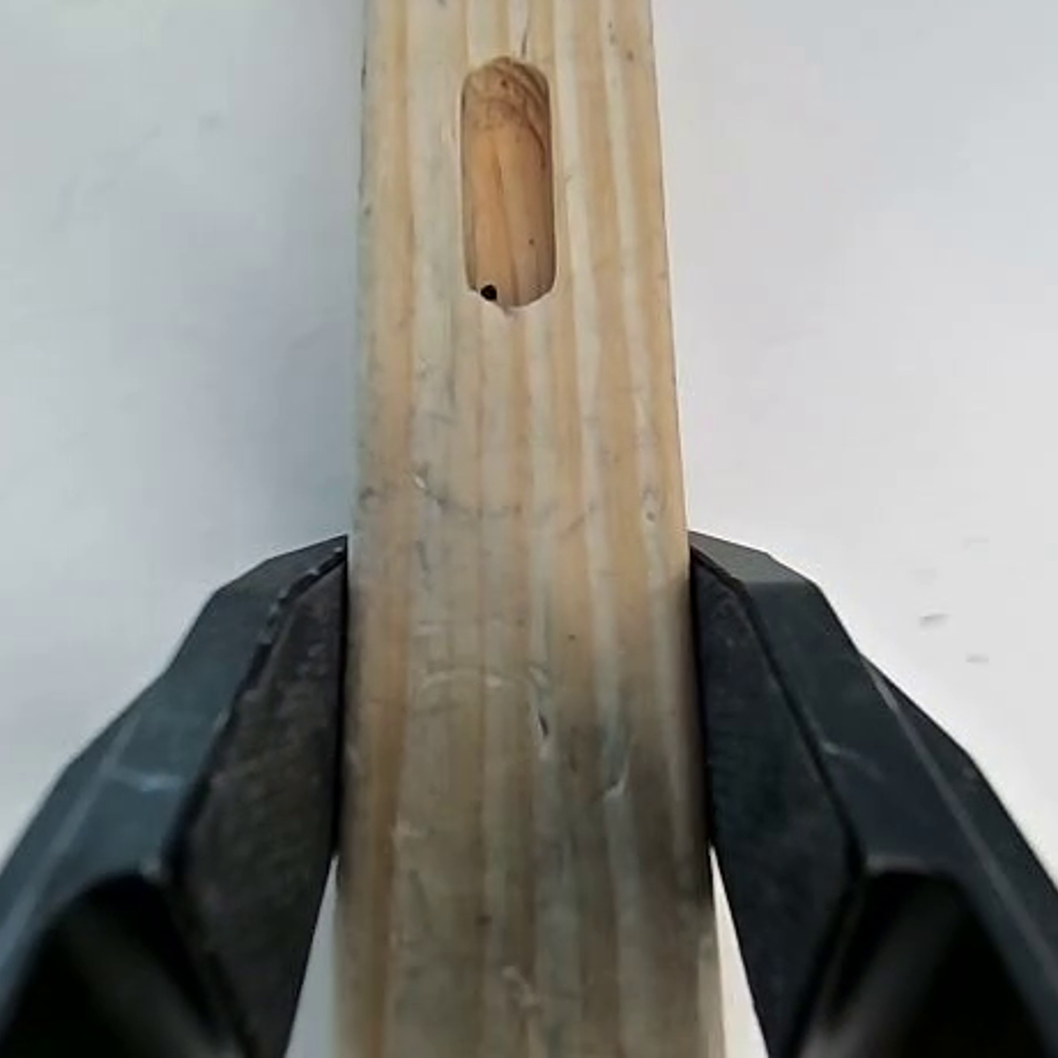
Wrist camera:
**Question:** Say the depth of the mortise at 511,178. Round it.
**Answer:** Looks like 9 centimeters.

